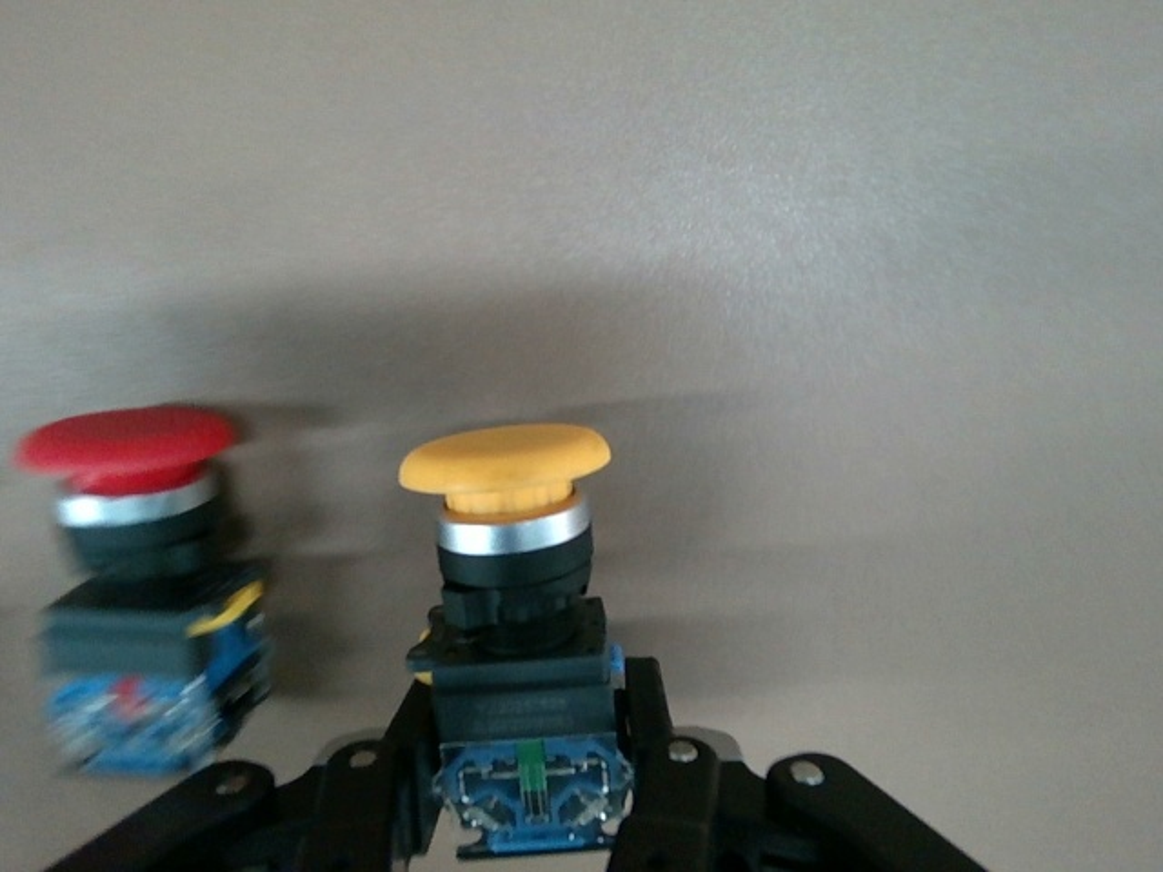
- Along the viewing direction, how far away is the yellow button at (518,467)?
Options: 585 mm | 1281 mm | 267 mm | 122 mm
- 122 mm
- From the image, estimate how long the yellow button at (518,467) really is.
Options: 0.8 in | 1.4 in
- 1.4 in
